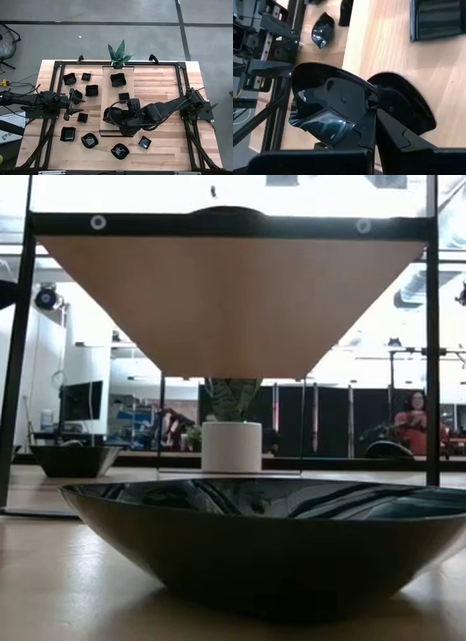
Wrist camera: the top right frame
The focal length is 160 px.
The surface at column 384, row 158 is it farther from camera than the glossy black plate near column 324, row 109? no
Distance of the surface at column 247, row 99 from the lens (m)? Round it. 0.68 m
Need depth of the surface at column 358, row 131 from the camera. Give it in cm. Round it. 7 cm
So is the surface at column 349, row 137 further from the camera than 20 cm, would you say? no
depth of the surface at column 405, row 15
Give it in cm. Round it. 21 cm
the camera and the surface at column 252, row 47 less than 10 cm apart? no
